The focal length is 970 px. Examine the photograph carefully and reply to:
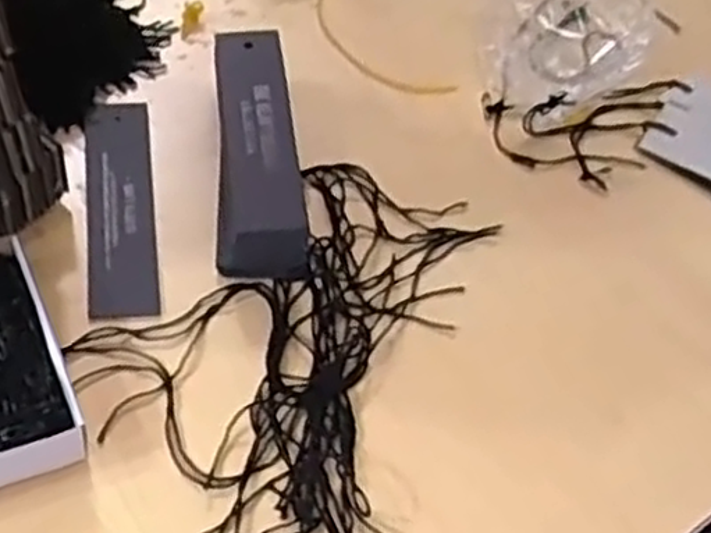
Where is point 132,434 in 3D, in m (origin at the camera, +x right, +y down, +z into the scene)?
(-0.089, 0.067, 0.372)

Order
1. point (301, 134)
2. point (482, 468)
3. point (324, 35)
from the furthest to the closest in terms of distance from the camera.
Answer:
point (324, 35) → point (301, 134) → point (482, 468)

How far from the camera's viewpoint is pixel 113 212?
0.44 meters

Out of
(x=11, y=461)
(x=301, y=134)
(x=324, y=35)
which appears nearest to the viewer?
(x=11, y=461)

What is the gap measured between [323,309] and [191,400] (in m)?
0.07

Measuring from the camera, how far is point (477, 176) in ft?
1.60

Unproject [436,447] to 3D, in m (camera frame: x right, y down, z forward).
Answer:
(0.030, 0.074, 0.396)

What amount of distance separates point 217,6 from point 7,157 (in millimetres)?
193

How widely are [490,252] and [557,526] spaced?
0.434 feet

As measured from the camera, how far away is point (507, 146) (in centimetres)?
50.2

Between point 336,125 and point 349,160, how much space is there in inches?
1.00

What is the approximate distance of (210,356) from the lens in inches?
15.74

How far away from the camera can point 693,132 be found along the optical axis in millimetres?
519

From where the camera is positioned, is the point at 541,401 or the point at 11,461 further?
the point at 541,401

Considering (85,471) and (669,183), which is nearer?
(85,471)

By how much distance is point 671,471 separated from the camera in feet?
1.33

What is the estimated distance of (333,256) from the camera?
441 mm

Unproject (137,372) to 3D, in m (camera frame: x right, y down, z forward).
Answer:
(-0.092, 0.044, 0.389)

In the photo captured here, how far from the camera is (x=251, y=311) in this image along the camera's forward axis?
16.46 inches

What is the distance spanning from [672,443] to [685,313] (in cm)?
6.8

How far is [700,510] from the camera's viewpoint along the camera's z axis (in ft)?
1.29

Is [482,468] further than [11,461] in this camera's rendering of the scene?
Yes

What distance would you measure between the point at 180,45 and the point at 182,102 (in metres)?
0.04
